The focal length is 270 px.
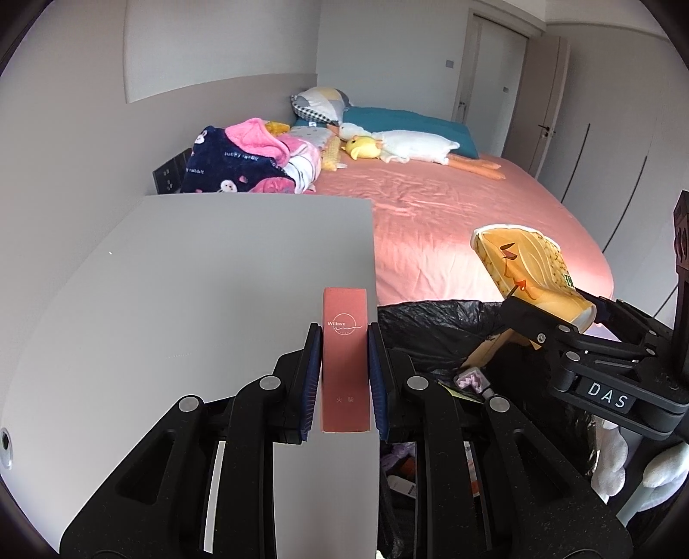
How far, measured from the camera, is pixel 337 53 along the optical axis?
201.0 cm

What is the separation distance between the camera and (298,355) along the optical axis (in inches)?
3.72

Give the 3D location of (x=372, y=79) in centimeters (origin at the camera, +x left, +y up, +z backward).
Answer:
(-27.7, 203.5, -222.1)

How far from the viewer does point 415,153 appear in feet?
4.735

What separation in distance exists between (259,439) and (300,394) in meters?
0.023

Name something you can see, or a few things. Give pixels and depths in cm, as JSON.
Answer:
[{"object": "grey table", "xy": [194, 293], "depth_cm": 26.8}, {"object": "slim pink box", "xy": [346, 361], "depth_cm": 10.5}]

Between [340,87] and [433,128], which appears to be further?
[340,87]

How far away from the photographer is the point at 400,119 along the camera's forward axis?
1.610 metres

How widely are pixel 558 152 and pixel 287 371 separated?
301.9 cm

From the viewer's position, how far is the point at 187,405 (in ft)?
0.201

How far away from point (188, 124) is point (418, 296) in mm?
943

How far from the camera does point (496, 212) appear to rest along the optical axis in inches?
43.21

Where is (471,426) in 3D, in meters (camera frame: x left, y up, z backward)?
(-0.037, -0.045, -0.063)

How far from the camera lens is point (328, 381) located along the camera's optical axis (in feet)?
0.333

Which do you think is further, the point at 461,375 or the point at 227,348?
the point at 461,375

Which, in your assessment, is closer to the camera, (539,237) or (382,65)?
(539,237)

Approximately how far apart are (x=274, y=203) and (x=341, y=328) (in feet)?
1.163

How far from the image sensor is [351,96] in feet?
7.732
